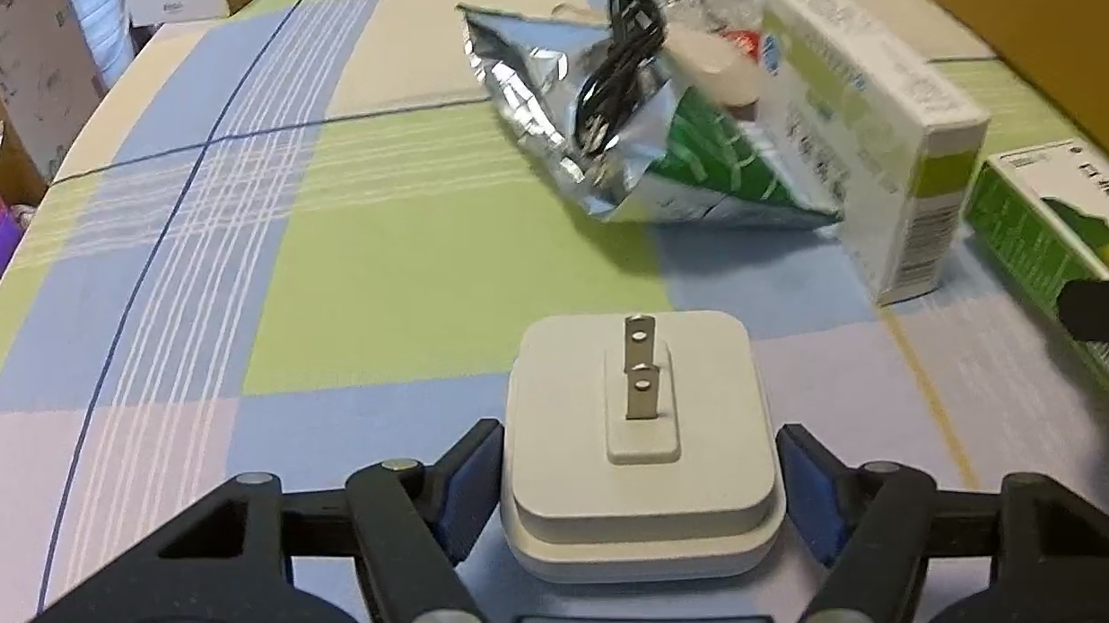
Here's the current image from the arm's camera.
Operator: If the white charger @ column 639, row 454 and the green-and-white pack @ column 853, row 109 traded places in a tray, with the white charger moving to where the green-and-white pack is, which way in the image would the white charger move, right or left?
Robot: Right.
Operator: In a nearest-first ordering of the white charger and the green-and-white pack by distance from the camera, would placing the green-and-white pack first be wrong or correct?
Robot: Wrong.
Operator: If a robot sorting these two by position mixed up its rule and ordered them left-to-right instead of right-to-left, which comes first, the green-and-white pack or the white charger?
Robot: The white charger.
Operator: If the photo were flipped upside down, which of the white charger or the green-and-white pack would end up nearer the bottom edge?
Robot: The green-and-white pack.
Operator: If a loop walks image rows from top to bottom, which of the white charger or the green-and-white pack does it hit first?
Robot: The green-and-white pack.
Operator: If a background remover erased everything farther away than the nearer of the green-and-white pack and the white charger, would the green-and-white pack survive?
Robot: No.
